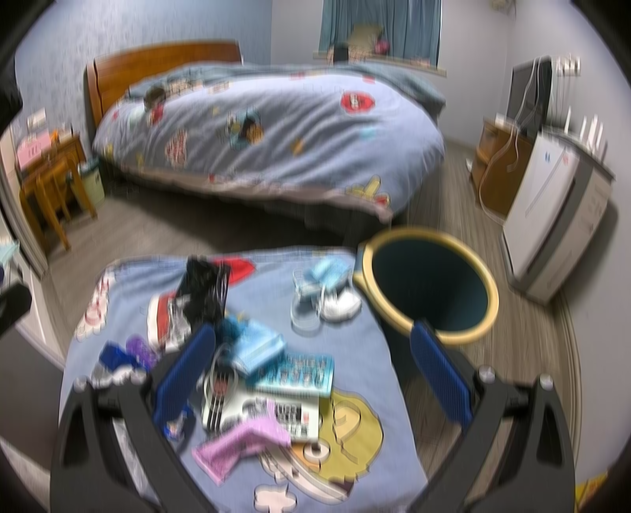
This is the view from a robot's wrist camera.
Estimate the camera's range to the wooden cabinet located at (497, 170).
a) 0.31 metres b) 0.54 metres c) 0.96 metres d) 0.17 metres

c)

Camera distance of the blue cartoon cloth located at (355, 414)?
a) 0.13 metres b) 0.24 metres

b)

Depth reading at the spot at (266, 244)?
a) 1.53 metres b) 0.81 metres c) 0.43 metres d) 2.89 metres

b)

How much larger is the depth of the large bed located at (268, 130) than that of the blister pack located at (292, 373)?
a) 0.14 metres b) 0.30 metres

b)

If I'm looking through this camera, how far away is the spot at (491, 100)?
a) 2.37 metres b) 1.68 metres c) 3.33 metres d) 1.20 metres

b)

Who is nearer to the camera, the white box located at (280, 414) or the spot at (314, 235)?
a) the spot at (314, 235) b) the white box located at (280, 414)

b)

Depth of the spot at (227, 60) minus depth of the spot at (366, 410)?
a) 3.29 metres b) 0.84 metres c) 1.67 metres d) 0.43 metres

c)

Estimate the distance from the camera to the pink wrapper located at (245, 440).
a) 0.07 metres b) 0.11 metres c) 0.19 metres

c)

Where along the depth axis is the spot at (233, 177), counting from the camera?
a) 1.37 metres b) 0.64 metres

b)

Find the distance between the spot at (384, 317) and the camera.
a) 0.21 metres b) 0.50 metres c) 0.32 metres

c)

